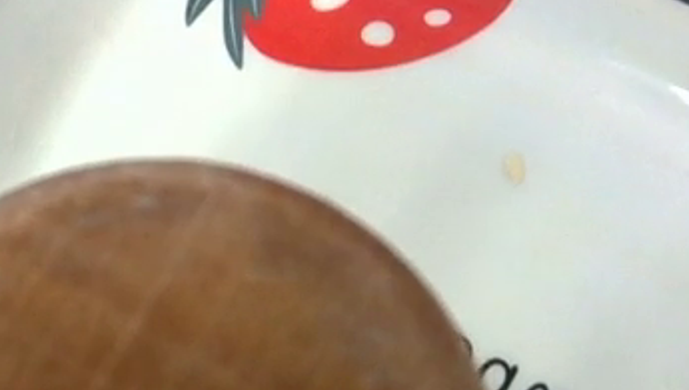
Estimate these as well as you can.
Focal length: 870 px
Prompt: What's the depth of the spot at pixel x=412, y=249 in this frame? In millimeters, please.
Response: 221 mm

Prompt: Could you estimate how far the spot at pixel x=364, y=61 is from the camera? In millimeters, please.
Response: 234 mm

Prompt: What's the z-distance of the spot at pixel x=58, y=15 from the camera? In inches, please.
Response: 9.3 in

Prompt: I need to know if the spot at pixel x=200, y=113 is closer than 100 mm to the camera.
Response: No

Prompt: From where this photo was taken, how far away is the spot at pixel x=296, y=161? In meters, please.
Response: 0.227 m

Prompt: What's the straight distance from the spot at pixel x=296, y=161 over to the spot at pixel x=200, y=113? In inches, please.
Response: 1.1 in

